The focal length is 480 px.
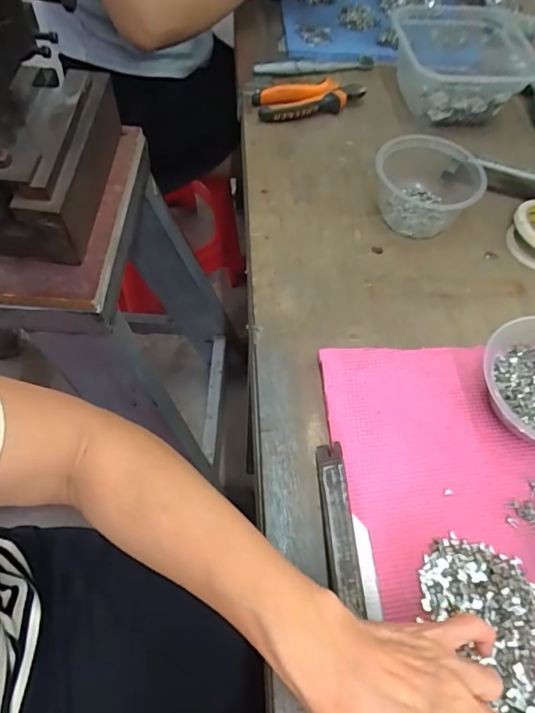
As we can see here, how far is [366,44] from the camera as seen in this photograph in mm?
710

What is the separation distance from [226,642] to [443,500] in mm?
309

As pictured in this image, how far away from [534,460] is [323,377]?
18.9 centimetres

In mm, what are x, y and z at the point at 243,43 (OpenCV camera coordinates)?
(-34, -452, 706)

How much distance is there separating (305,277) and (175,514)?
0.929 ft

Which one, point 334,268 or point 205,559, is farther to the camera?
point 334,268

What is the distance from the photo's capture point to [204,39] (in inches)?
29.25

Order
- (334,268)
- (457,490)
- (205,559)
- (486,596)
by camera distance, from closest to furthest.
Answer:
(205,559), (486,596), (457,490), (334,268)

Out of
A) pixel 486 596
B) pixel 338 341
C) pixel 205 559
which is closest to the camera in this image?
pixel 205 559

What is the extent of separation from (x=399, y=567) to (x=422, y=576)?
0.017 metres

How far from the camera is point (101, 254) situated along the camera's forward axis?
548mm

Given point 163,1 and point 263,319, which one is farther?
point 163,1

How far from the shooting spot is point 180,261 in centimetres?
84.7

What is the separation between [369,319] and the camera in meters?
0.473

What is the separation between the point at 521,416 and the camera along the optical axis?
38.9cm

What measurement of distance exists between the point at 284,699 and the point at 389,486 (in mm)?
163

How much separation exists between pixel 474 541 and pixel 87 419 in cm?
29.5

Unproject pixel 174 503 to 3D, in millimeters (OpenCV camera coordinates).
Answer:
(-58, 92, 302)

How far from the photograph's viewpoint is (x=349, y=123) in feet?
2.053

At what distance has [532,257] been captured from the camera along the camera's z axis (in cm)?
52.7

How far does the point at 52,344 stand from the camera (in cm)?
57.9

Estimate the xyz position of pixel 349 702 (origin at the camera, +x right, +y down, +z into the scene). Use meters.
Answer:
(0.043, 0.179, 0.246)

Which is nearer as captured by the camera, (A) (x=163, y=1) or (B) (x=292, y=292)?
(B) (x=292, y=292)
